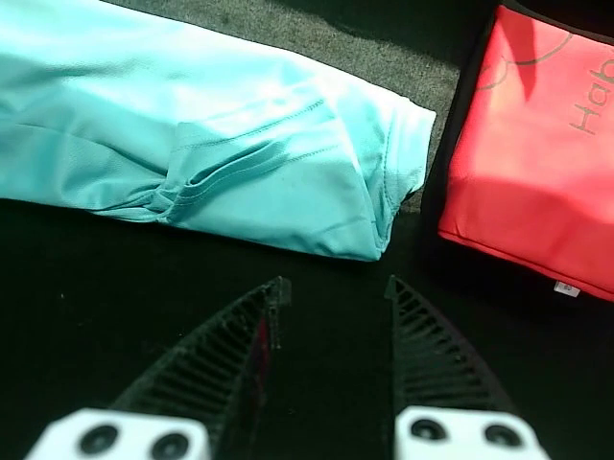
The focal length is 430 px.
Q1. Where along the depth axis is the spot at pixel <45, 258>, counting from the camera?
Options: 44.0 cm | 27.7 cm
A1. 27.7 cm

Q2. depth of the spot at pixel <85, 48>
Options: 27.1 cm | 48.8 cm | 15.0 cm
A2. 27.1 cm

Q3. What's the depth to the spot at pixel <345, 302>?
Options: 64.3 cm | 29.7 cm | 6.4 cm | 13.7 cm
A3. 29.7 cm

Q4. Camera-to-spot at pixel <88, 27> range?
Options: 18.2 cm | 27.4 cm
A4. 27.4 cm

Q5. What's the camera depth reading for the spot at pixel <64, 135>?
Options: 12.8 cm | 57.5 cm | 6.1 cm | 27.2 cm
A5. 27.2 cm

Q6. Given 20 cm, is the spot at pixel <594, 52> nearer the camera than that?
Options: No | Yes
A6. No

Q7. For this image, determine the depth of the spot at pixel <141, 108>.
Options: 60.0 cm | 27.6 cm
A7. 27.6 cm

